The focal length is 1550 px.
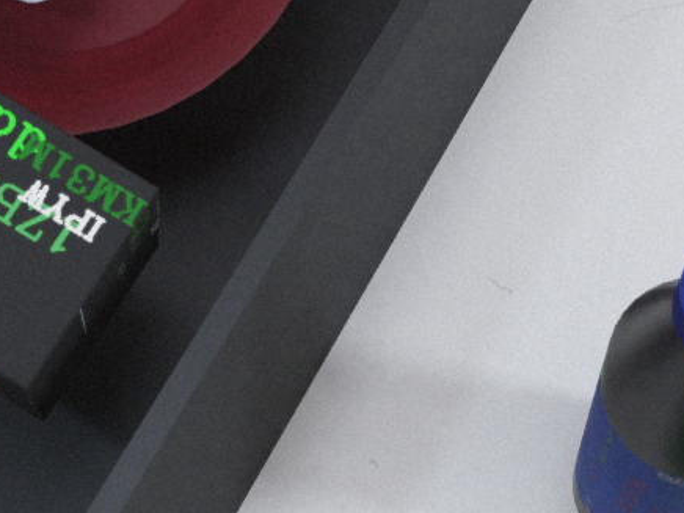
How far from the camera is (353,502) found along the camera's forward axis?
0.545m

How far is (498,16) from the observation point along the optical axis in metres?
0.581

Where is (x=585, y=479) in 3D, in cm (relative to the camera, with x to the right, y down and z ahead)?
(7.9, 7.2, 50.5)

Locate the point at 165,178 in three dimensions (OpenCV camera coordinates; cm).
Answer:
(-6.8, -3.0, 59.8)

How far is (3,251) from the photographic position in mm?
444

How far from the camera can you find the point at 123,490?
42.7cm

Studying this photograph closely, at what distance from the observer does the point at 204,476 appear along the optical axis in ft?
1.596

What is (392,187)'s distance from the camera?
54.7 centimetres

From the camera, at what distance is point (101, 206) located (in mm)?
451

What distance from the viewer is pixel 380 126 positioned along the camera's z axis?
497 mm

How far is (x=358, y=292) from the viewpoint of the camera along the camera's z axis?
1.866ft
